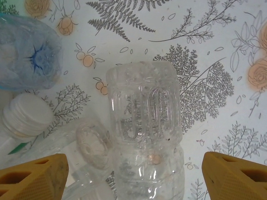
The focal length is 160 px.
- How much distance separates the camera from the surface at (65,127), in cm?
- 17.1 cm
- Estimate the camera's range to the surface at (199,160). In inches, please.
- 7.1 in
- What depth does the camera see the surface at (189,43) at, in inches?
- 6.7 in
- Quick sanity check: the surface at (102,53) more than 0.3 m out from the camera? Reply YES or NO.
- NO
